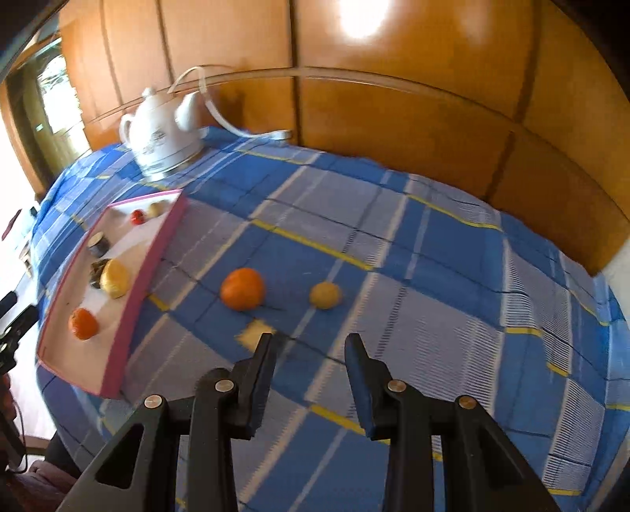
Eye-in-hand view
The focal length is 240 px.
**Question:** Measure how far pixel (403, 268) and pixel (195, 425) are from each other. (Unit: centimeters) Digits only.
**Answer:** 25.2

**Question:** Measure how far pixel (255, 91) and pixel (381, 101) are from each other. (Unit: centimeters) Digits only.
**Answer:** 25.5

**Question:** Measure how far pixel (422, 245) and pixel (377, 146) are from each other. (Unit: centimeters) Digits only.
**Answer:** 22.1

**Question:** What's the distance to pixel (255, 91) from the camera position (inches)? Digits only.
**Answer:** 15.0

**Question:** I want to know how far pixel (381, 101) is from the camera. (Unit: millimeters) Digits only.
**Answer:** 308

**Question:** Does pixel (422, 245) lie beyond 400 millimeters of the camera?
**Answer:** no

